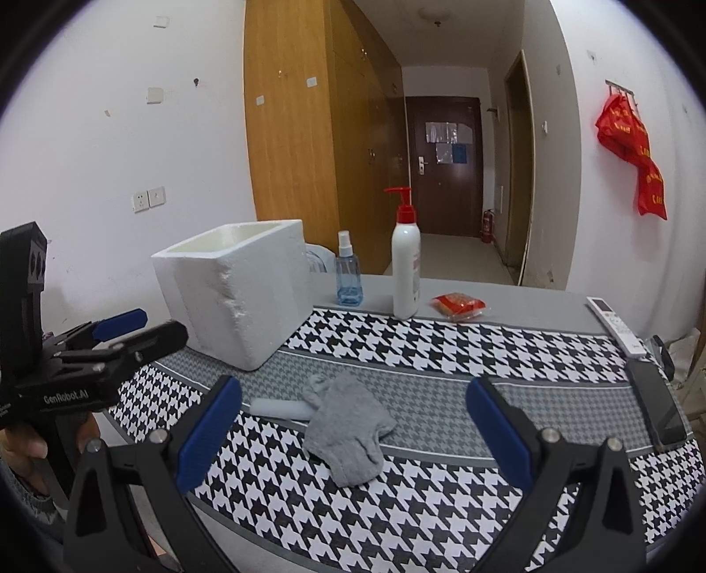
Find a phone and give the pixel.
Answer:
(660,408)

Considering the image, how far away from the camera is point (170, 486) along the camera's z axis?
4.4 cm

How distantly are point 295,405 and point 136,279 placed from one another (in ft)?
3.684

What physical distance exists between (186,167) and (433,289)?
1310 mm

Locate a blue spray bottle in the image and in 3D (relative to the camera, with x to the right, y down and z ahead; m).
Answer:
(349, 273), at (-0.007, -0.044, 0.456)

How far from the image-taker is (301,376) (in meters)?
0.322

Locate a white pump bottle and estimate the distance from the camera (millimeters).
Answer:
[406, 265], 380 millimeters

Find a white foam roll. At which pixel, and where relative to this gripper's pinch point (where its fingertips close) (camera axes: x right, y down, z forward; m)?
(278,408), offset (-0.081, 0.079, 0.135)

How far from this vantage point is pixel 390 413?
0.858 feet

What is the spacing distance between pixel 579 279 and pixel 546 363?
116.9 centimetres

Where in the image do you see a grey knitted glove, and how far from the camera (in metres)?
(349, 428), 0.232 metres

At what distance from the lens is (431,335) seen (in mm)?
378

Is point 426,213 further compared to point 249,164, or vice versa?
point 426,213

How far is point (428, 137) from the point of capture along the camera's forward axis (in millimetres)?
3125

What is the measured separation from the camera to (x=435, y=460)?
0.204m

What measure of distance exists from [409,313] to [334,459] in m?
0.263

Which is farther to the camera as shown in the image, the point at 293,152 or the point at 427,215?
the point at 427,215

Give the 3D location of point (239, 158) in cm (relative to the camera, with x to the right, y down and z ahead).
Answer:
(-69.8, -87.1, 138.4)

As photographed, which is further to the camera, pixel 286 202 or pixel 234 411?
pixel 286 202

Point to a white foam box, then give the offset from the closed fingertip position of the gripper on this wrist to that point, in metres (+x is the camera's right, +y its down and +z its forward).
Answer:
[238,287], offset (-0.131, -0.051, 0.159)

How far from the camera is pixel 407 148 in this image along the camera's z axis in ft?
10.814

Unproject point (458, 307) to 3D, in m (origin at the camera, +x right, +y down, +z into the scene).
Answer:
(0.164, 0.011, 0.401)

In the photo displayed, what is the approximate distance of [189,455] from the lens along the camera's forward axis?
0.061 m
